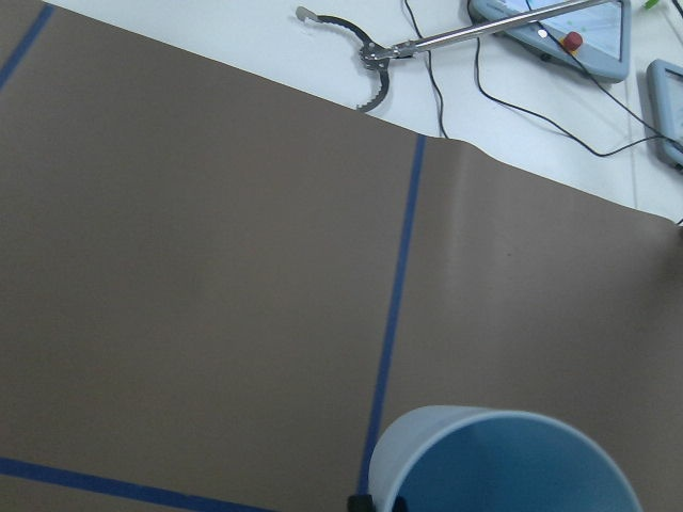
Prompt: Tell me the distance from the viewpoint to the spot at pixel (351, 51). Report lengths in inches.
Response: 27.9 inches

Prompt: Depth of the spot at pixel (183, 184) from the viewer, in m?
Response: 0.452 meters

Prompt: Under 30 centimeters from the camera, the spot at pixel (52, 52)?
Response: no

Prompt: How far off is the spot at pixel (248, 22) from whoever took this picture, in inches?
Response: 26.6 inches

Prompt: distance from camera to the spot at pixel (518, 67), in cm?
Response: 80.7 centimeters

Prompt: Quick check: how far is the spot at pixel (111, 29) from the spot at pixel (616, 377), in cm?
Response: 62.1 centimeters

